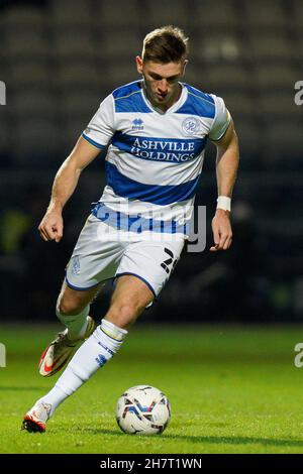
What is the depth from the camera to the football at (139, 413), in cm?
534.4
